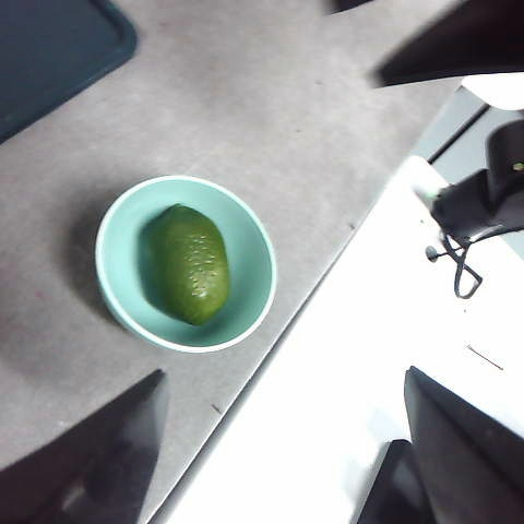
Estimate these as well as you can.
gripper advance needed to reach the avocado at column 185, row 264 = 200 mm
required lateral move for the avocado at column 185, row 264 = Left
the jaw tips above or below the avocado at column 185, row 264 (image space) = Below
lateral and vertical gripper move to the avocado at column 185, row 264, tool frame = 69 mm to the left, 44 mm down
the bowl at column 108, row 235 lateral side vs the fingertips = Left
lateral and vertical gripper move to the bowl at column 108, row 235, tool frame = 115 mm to the left, 23 mm down
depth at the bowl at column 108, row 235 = 316 mm
